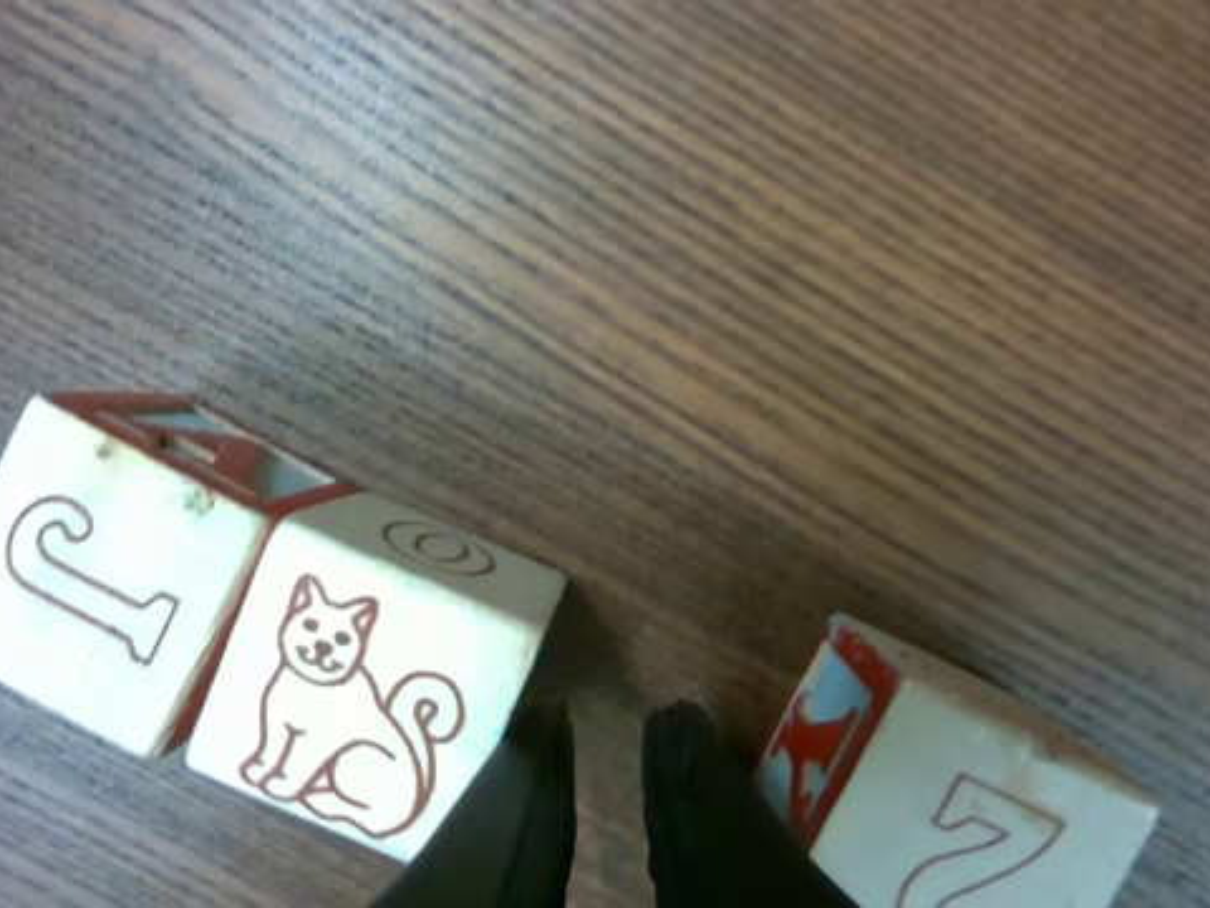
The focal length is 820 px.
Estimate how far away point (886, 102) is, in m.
0.108
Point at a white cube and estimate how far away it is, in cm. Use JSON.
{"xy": [397, 609], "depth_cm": 8.4}
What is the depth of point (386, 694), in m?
0.084
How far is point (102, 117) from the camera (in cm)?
11.2
